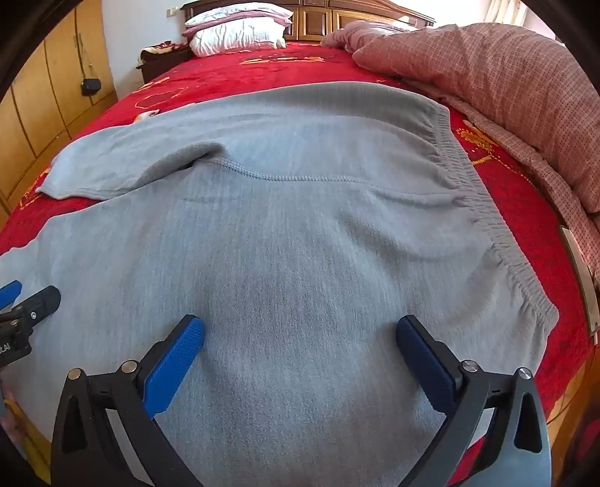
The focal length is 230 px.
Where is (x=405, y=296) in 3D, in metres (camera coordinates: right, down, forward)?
(0.056, 0.024, 0.112)

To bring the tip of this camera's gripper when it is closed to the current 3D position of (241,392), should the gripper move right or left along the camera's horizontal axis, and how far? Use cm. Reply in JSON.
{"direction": "left", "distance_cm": 2.7}

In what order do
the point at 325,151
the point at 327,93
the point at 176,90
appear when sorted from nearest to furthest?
the point at 325,151
the point at 327,93
the point at 176,90

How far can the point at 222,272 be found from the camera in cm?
11.5

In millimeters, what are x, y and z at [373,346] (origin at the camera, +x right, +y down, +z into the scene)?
(34, 44, 98)

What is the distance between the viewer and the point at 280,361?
3.69 inches

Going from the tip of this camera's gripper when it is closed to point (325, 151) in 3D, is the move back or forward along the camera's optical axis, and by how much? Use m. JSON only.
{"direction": "forward", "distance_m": 0.048}

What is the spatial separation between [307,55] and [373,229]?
37.68 inches

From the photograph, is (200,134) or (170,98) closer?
(200,134)

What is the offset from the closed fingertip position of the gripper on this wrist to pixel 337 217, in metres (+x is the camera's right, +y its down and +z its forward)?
(0.021, -0.056, 0.006)

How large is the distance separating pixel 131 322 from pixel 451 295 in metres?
0.18

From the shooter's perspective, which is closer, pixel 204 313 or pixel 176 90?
pixel 204 313

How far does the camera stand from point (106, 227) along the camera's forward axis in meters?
0.12

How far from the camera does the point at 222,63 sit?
657 millimetres

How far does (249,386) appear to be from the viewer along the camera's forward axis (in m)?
0.09

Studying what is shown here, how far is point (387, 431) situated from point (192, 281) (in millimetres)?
120

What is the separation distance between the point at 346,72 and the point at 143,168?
1.853 feet

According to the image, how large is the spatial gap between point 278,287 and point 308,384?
0.05 m

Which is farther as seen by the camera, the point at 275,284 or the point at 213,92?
the point at 213,92

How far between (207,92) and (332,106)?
0.882 ft

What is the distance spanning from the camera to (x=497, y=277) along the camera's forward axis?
11.5 centimetres

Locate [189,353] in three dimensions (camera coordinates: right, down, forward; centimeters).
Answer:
(-4.8, 4.4, 8.6)

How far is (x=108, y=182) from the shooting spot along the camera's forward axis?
0.16 meters

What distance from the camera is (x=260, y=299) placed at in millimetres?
109

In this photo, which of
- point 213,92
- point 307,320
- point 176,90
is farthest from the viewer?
point 176,90

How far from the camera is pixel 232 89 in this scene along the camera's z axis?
33.7 cm

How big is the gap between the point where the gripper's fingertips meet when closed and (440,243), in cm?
10.0
